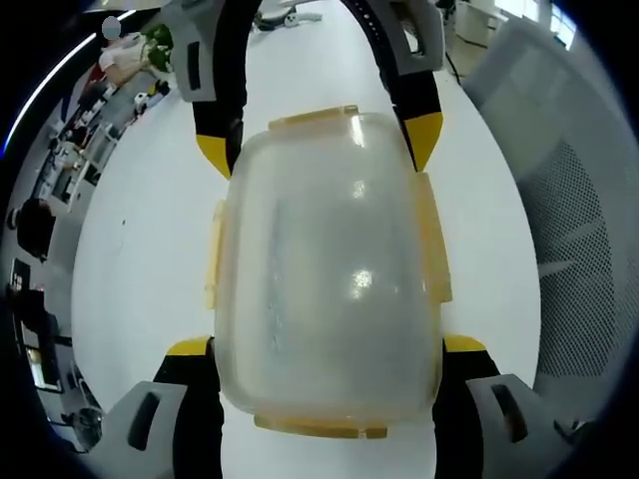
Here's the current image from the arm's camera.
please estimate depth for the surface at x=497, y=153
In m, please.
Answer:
It's 0.162 meters away.
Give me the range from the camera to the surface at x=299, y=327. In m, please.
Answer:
Roughly 0.092 meters from the viewpoint.
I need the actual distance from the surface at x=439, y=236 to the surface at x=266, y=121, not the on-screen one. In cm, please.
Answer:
It's about 25.6 centimeters.
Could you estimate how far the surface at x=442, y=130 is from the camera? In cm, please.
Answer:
18.4 centimeters.
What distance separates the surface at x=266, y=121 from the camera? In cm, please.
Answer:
Somewhere near 24.2 centimeters.
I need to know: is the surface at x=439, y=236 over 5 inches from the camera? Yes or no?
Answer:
no
